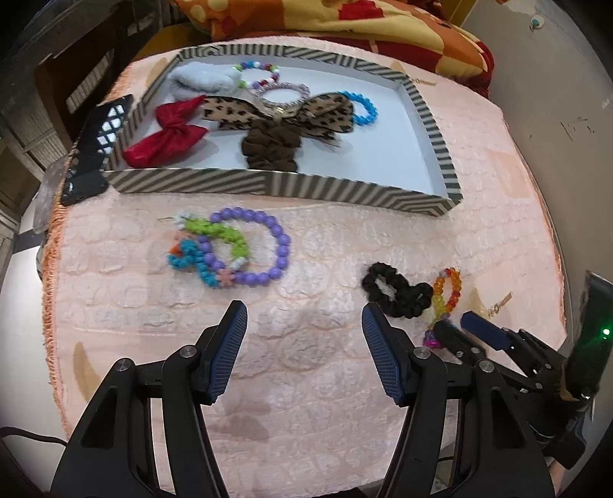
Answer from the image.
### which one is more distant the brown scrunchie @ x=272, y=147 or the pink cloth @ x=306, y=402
The brown scrunchie.

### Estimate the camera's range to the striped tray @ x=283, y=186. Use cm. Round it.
Approximately 17 centimetres.

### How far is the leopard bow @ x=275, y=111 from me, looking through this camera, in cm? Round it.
Approximately 20 centimetres.

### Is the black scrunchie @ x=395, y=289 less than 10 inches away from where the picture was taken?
Yes.

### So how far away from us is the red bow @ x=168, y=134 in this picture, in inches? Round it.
Approximately 7 inches.

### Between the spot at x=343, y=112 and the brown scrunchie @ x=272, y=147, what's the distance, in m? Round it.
Approximately 0.07 metres.

